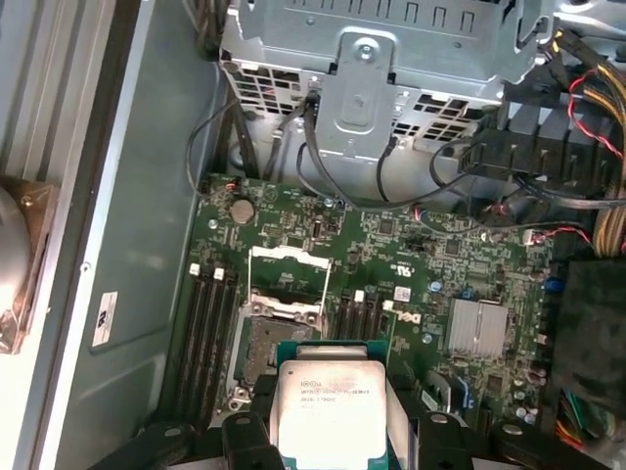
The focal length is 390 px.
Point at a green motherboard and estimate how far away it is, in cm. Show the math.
Location: (460, 298)
Edge pixels: (180, 294), (537, 328)
Span in pixels = √((537 - 180)² + (328 - 294)²) = 359 px
True span ≈ 30.2 cm
Distance from the camera = focal length × true span / span in pixels = 390 × 30.2 / 359 = 32.8 cm
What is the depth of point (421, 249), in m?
0.322
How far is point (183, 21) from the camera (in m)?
0.251
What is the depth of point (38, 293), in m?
0.355
